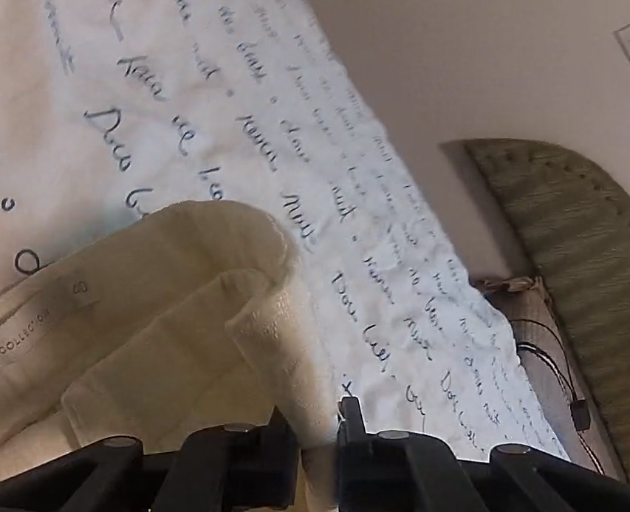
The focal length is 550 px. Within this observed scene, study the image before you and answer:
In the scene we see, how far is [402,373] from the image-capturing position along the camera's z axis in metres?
0.395

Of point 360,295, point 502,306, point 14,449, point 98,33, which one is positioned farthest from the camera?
point 502,306

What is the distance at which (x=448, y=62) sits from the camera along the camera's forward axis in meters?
1.275

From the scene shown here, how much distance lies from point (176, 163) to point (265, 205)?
0.237ft

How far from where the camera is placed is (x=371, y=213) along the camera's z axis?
0.474m

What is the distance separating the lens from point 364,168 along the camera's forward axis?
1.666 ft

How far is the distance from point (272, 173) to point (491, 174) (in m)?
1.062

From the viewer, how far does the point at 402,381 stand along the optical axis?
0.393 m

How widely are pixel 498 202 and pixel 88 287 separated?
127.2 cm

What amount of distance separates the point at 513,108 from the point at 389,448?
1.314 metres

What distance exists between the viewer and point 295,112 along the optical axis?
1.409ft

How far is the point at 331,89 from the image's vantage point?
1.728 ft

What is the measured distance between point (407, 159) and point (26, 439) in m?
1.324

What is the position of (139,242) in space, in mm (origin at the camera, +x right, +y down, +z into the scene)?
(-62, -5, 191)

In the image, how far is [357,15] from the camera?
1.302 m

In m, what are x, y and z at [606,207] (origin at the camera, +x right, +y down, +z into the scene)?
(0.724, -0.126, 1.238)

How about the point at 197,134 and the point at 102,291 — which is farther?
the point at 197,134

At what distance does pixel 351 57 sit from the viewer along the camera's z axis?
1.350m

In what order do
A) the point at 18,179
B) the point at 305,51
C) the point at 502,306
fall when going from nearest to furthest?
the point at 18,179, the point at 305,51, the point at 502,306

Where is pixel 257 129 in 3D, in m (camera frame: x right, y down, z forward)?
(-0.039, -0.085, 0.365)

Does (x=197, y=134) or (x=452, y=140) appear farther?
(x=452, y=140)

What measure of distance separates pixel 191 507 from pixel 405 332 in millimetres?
370

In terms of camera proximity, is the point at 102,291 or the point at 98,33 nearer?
the point at 102,291
